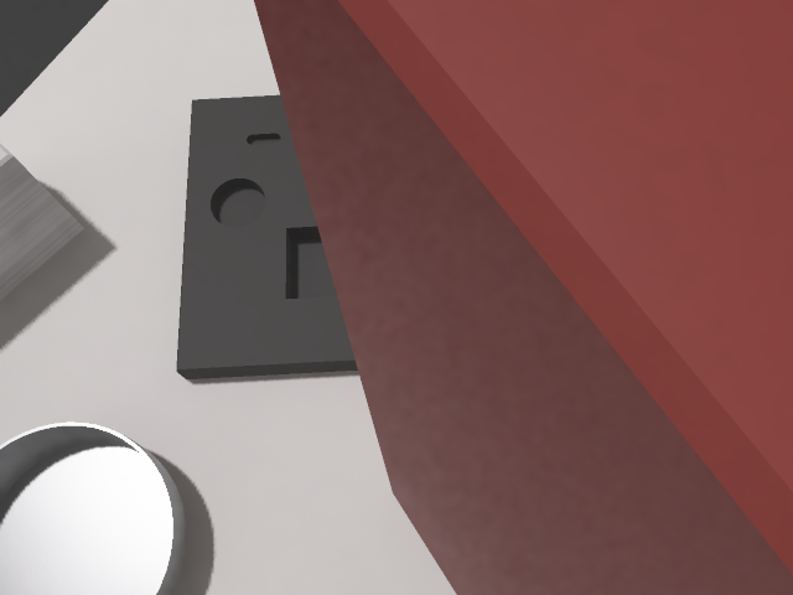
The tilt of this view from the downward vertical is 20 degrees.
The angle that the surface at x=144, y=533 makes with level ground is 0 degrees.
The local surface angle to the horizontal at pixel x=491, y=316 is 90 degrees.
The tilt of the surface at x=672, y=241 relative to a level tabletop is 0 degrees.
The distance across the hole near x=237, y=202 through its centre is 0.8 inches.
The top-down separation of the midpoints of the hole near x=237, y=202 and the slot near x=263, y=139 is 1.1 inches.
